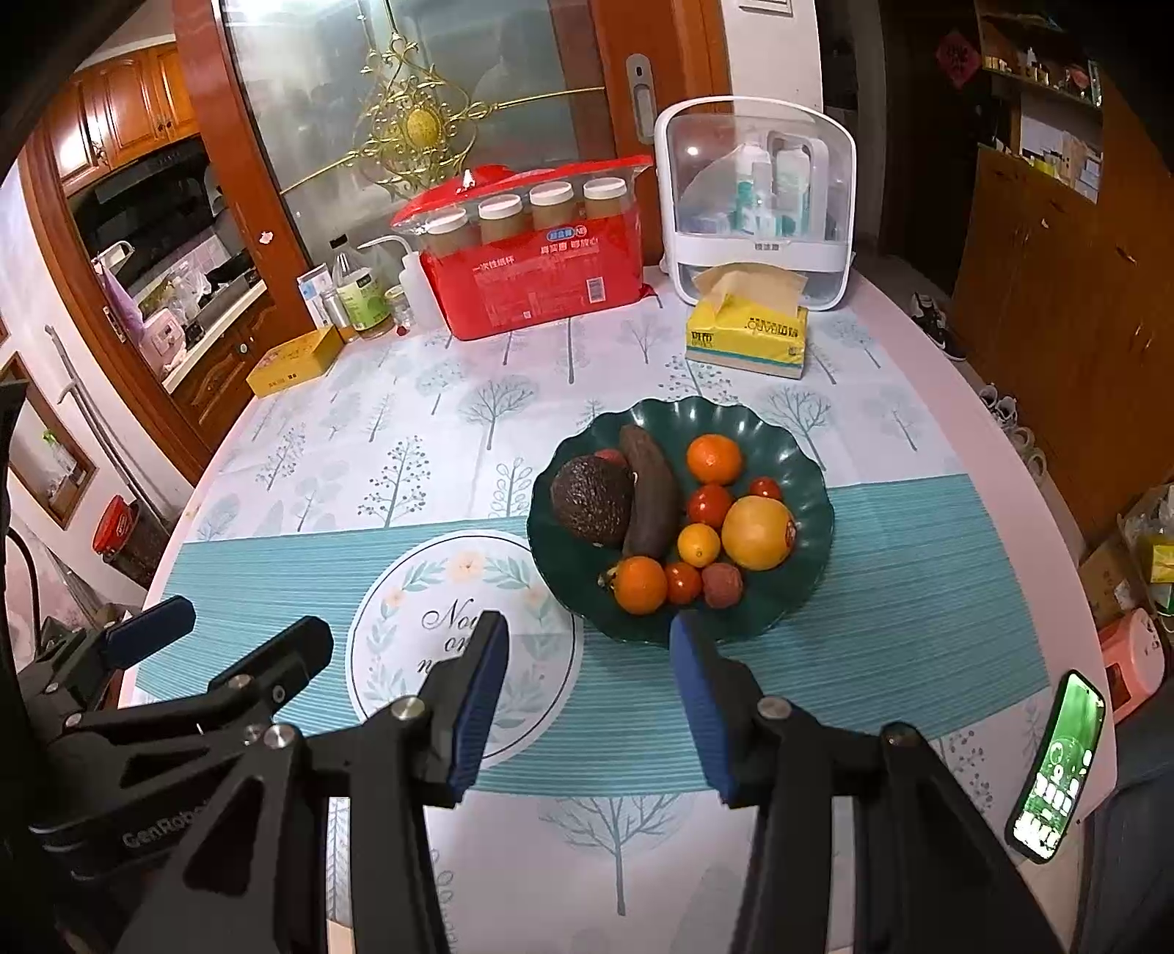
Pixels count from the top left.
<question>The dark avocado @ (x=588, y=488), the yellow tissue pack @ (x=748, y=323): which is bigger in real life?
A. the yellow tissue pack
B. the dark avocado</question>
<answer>A</answer>
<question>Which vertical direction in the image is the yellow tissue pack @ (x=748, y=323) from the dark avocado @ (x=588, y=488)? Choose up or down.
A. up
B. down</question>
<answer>A</answer>
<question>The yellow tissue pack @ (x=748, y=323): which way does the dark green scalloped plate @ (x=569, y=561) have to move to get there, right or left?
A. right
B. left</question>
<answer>A</answer>
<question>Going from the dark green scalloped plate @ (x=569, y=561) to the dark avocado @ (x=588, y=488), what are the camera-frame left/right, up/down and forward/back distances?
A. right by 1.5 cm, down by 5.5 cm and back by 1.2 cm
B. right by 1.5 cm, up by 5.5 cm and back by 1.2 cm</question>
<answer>B</answer>
